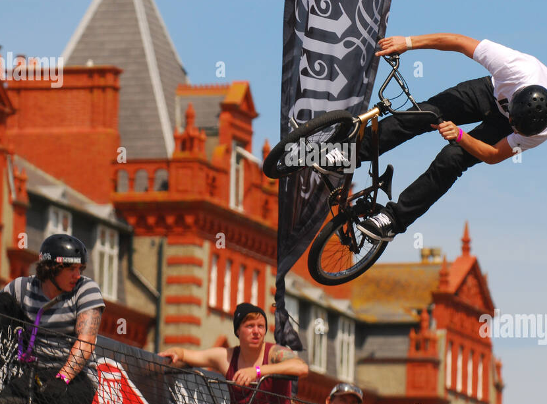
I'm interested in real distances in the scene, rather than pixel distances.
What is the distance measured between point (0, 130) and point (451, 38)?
38.7m

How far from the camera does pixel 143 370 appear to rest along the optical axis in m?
12.9

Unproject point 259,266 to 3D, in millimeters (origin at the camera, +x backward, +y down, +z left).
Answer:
(-64738, 2187, 457)

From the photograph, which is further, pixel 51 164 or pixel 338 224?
pixel 51 164

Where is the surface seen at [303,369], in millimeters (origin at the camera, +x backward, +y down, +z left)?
(-13345, 1168, -209)

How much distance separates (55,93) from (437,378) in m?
24.4

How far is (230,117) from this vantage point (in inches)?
2425

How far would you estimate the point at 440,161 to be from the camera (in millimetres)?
14697

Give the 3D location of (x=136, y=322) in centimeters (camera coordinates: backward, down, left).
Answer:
(-5759, 363, 411)

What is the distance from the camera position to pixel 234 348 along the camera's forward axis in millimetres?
14357

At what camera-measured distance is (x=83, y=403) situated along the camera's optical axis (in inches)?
482

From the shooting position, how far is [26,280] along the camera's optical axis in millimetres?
12799

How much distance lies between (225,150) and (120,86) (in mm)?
4029

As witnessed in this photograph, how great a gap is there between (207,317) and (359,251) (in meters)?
44.7

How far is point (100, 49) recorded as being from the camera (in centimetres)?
6256

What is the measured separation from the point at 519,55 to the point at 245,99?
4852 cm

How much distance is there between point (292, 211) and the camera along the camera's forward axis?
57.8 feet

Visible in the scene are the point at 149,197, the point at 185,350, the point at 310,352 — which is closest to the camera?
the point at 185,350

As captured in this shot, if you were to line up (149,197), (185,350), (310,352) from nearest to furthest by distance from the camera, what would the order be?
(185,350) < (149,197) < (310,352)

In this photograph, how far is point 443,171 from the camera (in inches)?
579

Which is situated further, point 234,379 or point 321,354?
point 321,354

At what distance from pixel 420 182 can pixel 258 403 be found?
8.13 feet

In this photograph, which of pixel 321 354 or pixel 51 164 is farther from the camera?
pixel 321 354
